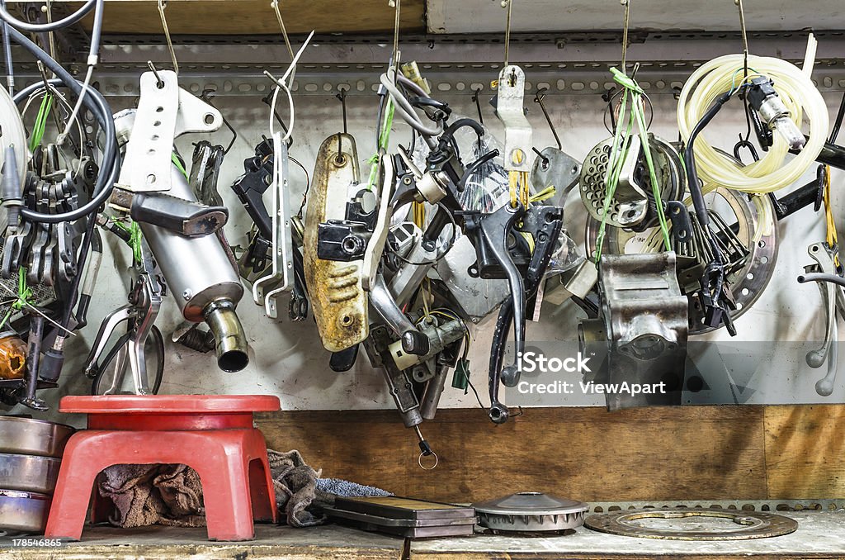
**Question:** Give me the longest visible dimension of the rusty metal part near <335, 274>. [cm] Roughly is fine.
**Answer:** 21 centimetres.

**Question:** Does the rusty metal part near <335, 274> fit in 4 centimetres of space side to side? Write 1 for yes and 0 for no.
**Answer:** 0

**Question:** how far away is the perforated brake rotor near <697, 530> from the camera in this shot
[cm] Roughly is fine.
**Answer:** 123 centimetres.

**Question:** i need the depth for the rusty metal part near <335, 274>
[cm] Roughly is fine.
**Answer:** 129 centimetres.

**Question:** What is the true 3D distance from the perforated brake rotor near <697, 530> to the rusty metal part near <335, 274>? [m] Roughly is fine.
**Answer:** 0.43 metres.

